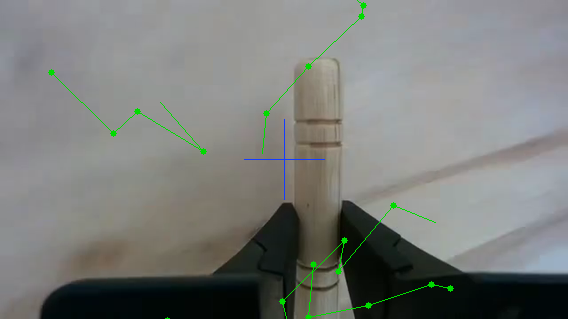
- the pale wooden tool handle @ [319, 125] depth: 8.9cm.
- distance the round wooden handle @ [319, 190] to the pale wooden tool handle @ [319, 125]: 2.0cm.
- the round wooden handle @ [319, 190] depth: 9.0cm.
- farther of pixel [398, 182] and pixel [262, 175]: Pixel [398, 182].
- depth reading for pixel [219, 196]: 11.9cm.
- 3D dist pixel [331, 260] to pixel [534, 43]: 20.1cm.
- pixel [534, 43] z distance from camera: 18.1cm.
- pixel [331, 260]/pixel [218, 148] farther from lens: Pixel [218, 148].
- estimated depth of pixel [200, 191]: 11.7cm.
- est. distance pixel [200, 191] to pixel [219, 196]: 0.8cm.
